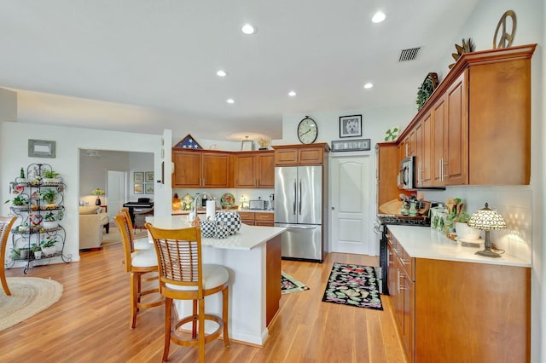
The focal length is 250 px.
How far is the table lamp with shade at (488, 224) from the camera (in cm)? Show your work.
Endpoints: (487, 202), (487, 256)
Physical span ~ 36.6 cm
Apparent span = 256 - 202 = 54 px
Distance from the camera = focal length * physical span / apparent span = 250 * 36.6 / 54 = 169.4 cm
